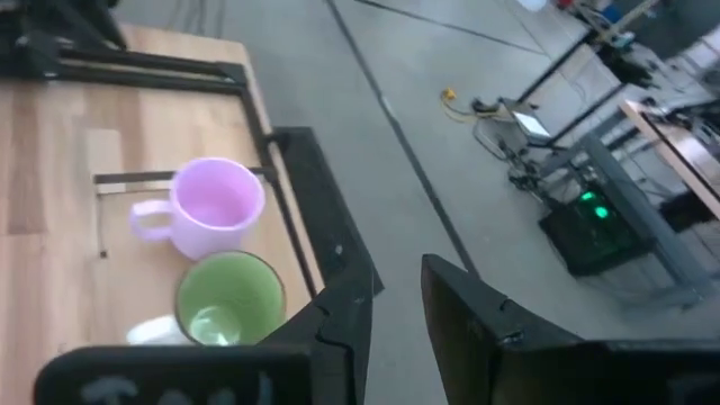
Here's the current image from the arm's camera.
Q: When you look at this photo, can you tell me which of the two, the spot at pixel (397, 65) or the spot at pixel (320, 91), is positioned farther away from the camera that took it?
A: the spot at pixel (397, 65)
Q: I'd like the distance from the camera to the spot at pixel (309, 104).
A: 231 centimetres
Q: What depth would a depth sensor at the camera report for the spot at pixel (343, 117)?
A: 238 centimetres
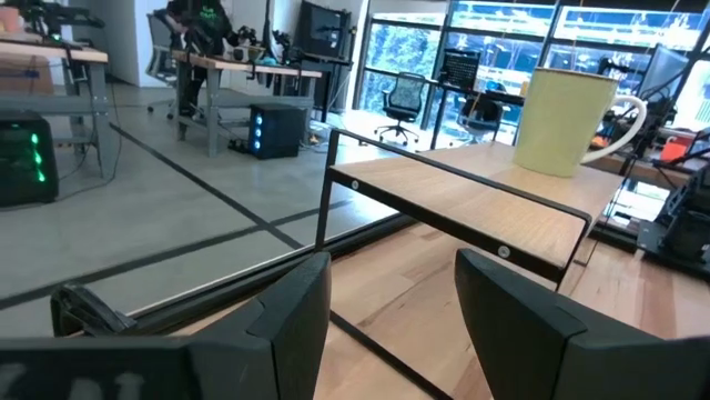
Q: When you look at this photo, can you tell me which of the two, the spot at pixel (164, 187) or the spot at pixel (44, 289), is positioned farther away from the camera that took it?
A: the spot at pixel (164, 187)
Q: I'd like the distance from the camera to the spot at pixel (247, 249).
A: 206 centimetres
Q: What depth would a depth sensor at the camera report for the spot at pixel (137, 150)?
A: 334 centimetres
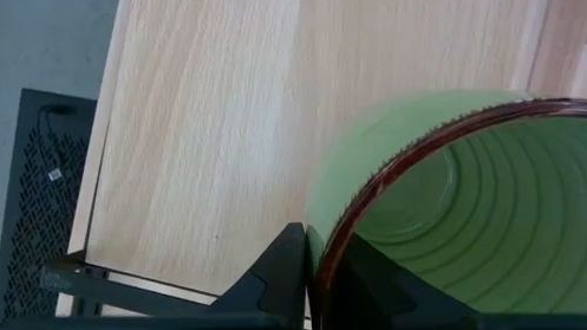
Q: When you look at this photo, can you tell me which of the two, the spot at pixel (276, 146) or the spot at pixel (499, 62), is positioned farther away from the camera that took it?
A: the spot at pixel (499, 62)
Q: I'd like the distance from the camera to the spot at pixel (102, 27).
A: 126 centimetres
Q: What depth would a depth sensor at the camera report for the spot at pixel (567, 230)?
A: 12 centimetres
